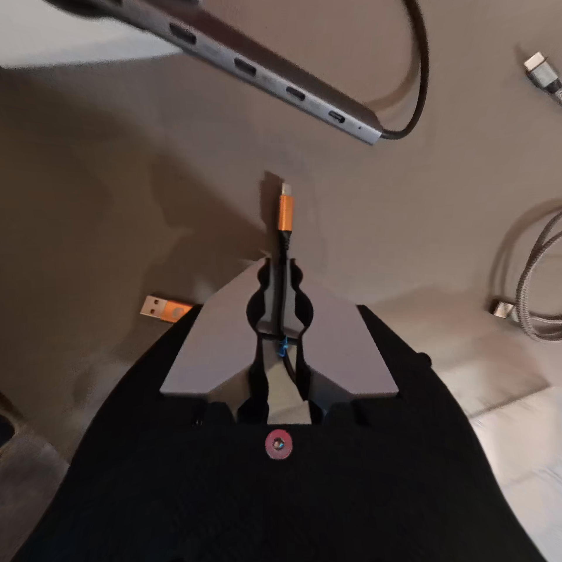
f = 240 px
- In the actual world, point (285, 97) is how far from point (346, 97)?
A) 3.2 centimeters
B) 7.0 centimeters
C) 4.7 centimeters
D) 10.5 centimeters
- A
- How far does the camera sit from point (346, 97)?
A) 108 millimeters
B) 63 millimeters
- A
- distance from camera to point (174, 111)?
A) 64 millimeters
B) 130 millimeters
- B
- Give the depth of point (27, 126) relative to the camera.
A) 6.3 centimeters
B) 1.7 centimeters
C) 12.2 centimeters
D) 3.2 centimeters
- C
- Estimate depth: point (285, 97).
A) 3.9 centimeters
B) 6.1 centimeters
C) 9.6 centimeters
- C
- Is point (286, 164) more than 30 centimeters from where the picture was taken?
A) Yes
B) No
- B
